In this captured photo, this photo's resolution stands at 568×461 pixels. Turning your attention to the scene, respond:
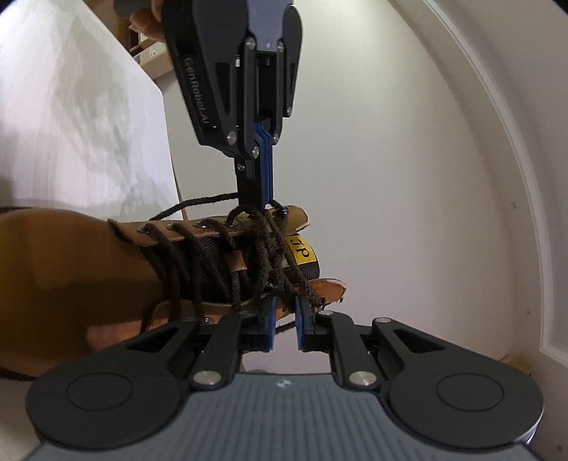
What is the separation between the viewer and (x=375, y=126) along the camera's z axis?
1.725 m

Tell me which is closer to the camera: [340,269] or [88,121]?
[88,121]

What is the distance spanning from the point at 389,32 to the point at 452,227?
172.1 centimetres

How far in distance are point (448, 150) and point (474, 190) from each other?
1.250 ft

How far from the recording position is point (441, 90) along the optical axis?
1594mm

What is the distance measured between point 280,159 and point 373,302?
49.77 inches

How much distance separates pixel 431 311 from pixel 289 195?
1.450m

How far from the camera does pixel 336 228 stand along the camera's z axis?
1.858 metres

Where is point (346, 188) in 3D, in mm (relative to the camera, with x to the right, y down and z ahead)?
(419, -399, 1814)

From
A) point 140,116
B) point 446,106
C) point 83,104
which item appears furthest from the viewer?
point 446,106

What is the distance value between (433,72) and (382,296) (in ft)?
6.181

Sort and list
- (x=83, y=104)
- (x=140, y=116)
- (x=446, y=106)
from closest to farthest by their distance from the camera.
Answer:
(x=83, y=104), (x=140, y=116), (x=446, y=106)

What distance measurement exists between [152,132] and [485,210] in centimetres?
226.2

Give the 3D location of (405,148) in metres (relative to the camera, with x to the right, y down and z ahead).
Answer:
(0.867, -0.707, 1.721)

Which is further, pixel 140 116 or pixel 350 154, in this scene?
pixel 350 154

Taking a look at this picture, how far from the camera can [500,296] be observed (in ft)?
5.829

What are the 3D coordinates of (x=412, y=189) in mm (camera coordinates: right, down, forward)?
(918, -405, 1759)

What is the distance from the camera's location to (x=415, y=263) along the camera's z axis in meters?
1.830

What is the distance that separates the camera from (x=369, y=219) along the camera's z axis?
1826 millimetres

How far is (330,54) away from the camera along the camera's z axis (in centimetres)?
167.3

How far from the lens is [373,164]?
69.65 inches

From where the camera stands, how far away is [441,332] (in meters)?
1.875

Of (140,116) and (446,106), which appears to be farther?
(446,106)
